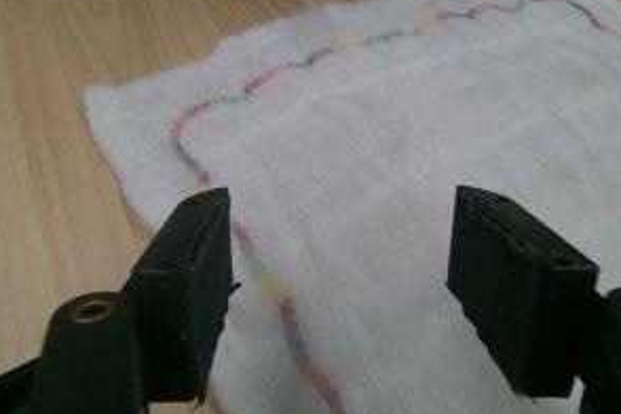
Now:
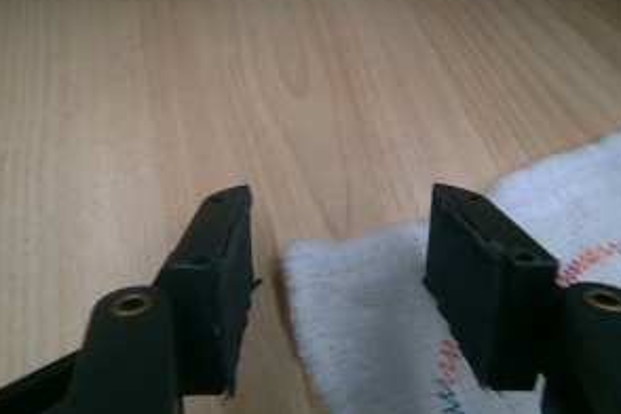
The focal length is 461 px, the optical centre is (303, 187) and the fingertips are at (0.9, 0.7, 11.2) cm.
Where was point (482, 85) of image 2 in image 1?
out of view
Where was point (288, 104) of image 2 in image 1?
[93, 22]
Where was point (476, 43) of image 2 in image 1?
out of view
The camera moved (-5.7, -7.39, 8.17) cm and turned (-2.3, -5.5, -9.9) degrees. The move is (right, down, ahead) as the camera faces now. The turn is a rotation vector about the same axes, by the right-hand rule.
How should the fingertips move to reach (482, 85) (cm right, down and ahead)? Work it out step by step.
In image 1: out of view, so can't triangulate
Depth ≈ 14.5 cm
Right of the camera = (x - centre x) × depth / focal length = (482 - 303) × 14.5 / 461 = 5.6 cm
Down from the camera = (y - centre y) × depth / focal length = (85 - 187) × 14.5 / 461 = -3.2 cm
Offset = (right, down, depth) - fingertips = (5.6, -3.2, 14.5) - (0.9, 0.7, 11.2) = (4.7, -3.9, 3.3) cm
Between the fingers? no
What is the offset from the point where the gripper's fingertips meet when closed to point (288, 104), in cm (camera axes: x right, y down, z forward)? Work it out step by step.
In image 1: (93, 22)
Lens distortion: small
Corrected for the turn = (93, 22) rotated by (2.3, 5.5, 9.9) degrees = (173, -22)
Shift in y = -22 - 104 = -126 px
Pixels from centre = -22 - 187 = -209 px
Depth = (focal length × move down - pixels from centre × move ahead) / shift = (461 × (-7.39) - (-209) × 8.17) / (-126) = (-3406.79 - (-1707.53)) / (-126) = -1699.26 / (-126) = 13.5 cm
Right of the camera = (x - centre x) × depth / focal length = (288 - 303) × 13.5 / 461 = -0.4 cm
Down from the camera = (y - centre y) × depth / focal length = (104 - 187) × 13.5 / 461 = -2.4 cm
Offset = (right, down, depth) - fingertips = (-0.4, -2.4, 13.5) - (0.9, 0.7, 11.2) = (-1.3, -3.1, 2.3) cm
Between the fingers? no
